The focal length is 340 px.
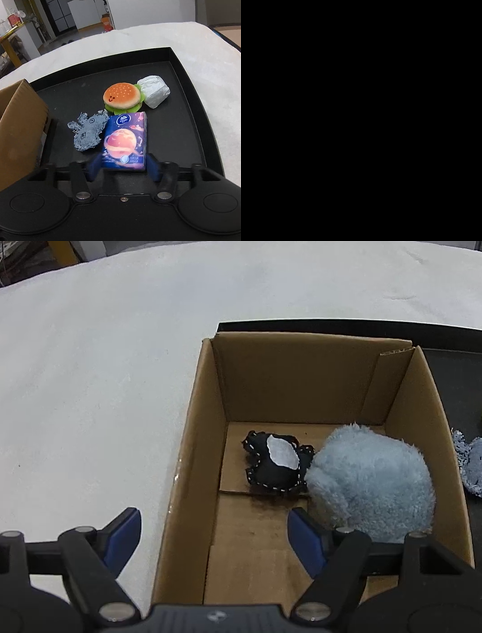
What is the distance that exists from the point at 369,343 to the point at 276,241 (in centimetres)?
45.2

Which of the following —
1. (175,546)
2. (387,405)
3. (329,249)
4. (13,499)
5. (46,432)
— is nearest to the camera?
(175,546)

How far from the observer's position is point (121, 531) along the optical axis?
4.38 inches

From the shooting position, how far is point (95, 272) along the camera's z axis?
579mm

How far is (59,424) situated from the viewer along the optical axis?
35.0 cm

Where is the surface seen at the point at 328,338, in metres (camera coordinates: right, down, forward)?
(0.062, -0.068, 0.222)

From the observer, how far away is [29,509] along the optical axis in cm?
28.8

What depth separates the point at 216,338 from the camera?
0.231 meters

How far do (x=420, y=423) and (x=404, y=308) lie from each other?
11.19 inches

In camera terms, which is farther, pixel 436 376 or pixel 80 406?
pixel 80 406

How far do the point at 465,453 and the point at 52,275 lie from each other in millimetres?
835

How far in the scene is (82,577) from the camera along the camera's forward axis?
6.9 cm

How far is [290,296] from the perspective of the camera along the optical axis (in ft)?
1.450

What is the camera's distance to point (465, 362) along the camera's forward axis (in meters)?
0.324

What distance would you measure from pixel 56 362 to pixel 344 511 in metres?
0.430

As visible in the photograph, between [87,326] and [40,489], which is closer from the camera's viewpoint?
[40,489]

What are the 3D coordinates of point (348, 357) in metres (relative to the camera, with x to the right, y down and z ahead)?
(0.079, -0.057, 0.231)

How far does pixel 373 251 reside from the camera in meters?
0.506

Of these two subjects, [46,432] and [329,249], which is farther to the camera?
[329,249]

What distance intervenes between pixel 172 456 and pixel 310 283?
13.23 inches

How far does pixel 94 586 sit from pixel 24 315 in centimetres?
67.2

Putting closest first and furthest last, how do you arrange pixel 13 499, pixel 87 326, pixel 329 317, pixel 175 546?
pixel 175 546
pixel 13 499
pixel 329 317
pixel 87 326

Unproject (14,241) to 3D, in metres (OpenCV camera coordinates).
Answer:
(-0.971, -0.860, 1.030)
